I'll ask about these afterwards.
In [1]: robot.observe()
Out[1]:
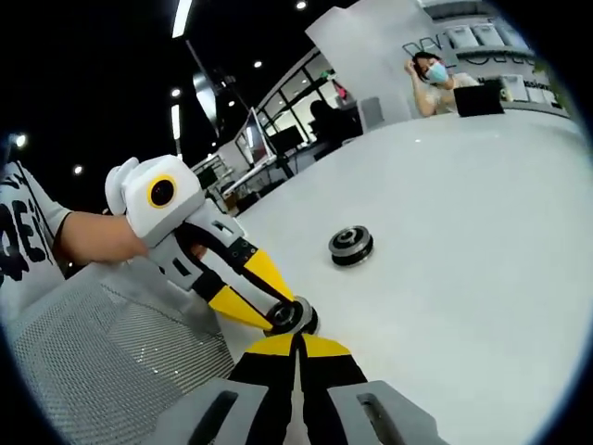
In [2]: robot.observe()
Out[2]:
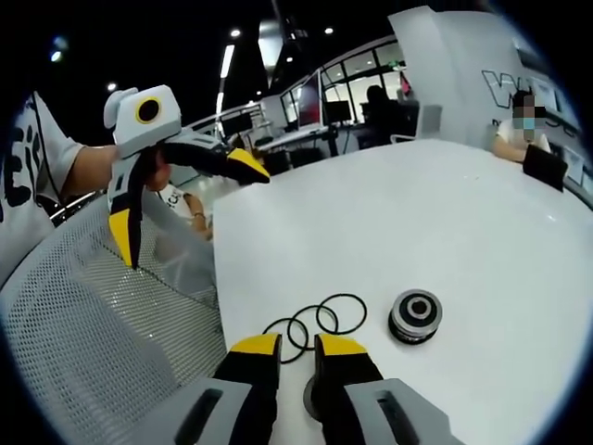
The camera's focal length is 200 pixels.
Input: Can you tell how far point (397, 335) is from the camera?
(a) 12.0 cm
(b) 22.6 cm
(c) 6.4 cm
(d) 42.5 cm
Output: (a)
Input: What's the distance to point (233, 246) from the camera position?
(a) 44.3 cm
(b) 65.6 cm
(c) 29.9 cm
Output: (c)
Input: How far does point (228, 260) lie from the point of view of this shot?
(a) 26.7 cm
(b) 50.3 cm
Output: (a)
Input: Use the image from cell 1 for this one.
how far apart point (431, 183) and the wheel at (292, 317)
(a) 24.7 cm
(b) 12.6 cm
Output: (a)
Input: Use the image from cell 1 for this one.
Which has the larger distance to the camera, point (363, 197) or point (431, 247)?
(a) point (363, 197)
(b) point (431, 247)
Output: (a)
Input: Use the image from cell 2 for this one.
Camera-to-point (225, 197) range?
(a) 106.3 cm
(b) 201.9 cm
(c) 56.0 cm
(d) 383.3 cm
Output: (c)
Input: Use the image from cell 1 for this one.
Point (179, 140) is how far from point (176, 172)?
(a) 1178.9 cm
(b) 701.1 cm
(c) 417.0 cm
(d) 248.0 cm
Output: (c)
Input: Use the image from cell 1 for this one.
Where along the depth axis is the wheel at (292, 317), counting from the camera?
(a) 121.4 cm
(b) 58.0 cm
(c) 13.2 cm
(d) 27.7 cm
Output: (c)
